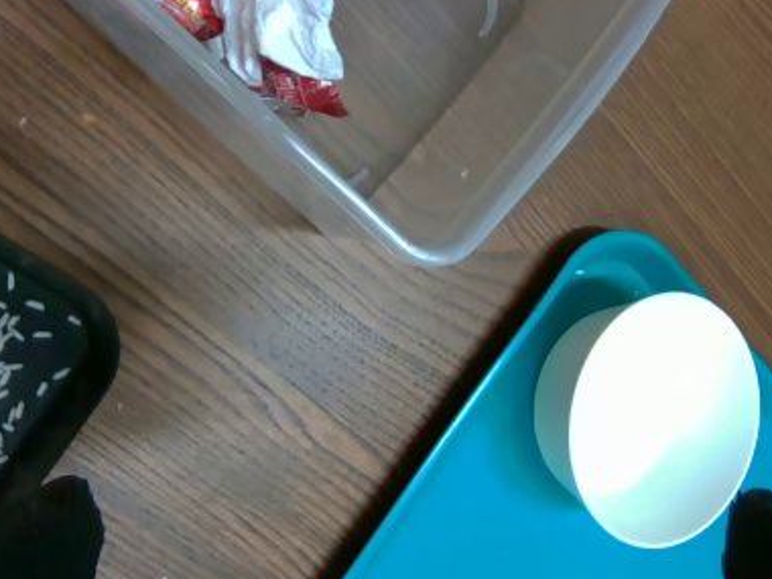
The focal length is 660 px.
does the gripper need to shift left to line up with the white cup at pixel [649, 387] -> no
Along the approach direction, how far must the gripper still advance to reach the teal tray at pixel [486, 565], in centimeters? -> Approx. 15.8 centimeters.
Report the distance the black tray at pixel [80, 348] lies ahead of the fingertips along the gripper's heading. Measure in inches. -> Roughly 5.3 inches.
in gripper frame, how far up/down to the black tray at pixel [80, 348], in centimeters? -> You'd move 5.6 centimeters down.
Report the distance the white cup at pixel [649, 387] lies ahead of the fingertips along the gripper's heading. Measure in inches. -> That'd be 8.4 inches.
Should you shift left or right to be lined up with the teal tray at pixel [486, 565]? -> The answer is right.
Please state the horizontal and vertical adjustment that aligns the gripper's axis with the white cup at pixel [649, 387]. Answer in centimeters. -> Move the gripper 12.2 centimeters right and 12.9 centimeters down.
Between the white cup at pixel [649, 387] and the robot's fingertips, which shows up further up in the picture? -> The white cup at pixel [649, 387] is further up in the picture.
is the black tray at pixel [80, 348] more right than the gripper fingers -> no
